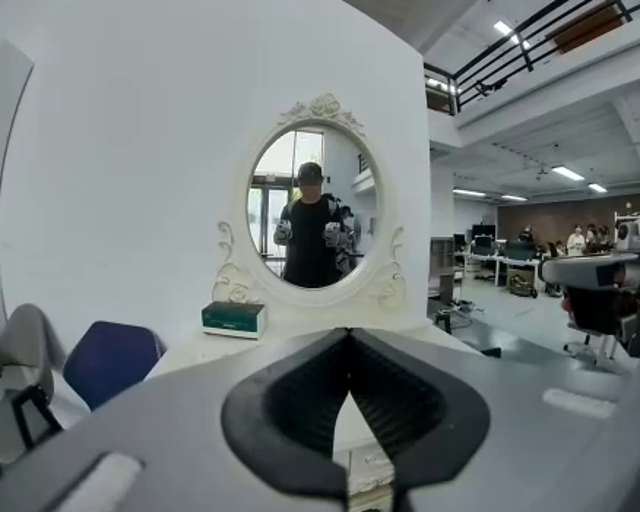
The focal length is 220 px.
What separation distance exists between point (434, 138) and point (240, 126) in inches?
108.13

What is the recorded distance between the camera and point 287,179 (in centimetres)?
67.4

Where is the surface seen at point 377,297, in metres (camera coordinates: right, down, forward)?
(0.199, 0.149, 0.753)

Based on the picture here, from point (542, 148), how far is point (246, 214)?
480.2cm

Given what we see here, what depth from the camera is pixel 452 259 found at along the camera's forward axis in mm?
4029

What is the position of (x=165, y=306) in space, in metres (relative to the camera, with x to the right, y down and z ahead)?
(-0.492, 0.170, 0.646)

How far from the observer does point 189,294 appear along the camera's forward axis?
2.123ft

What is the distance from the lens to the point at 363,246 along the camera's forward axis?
74.3 centimetres

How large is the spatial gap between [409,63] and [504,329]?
10.208 ft

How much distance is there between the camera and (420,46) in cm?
283.3

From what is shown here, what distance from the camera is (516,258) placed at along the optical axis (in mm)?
4324

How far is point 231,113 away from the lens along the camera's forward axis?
59.3 centimetres

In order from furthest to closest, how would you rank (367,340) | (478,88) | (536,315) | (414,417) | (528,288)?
(528,288)
(536,315)
(478,88)
(367,340)
(414,417)

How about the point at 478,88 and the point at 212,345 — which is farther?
the point at 478,88

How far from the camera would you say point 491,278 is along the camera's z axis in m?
4.859

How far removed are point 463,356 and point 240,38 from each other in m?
1.006

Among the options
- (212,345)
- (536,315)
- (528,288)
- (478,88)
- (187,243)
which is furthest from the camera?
(528,288)

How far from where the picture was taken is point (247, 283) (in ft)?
2.168

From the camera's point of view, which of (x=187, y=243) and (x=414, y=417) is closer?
(x=414, y=417)

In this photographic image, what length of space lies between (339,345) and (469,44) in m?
5.230

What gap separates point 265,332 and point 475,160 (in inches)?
176.46

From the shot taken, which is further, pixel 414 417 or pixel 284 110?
pixel 284 110

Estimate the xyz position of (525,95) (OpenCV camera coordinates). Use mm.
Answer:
(2160, -1659, 1367)
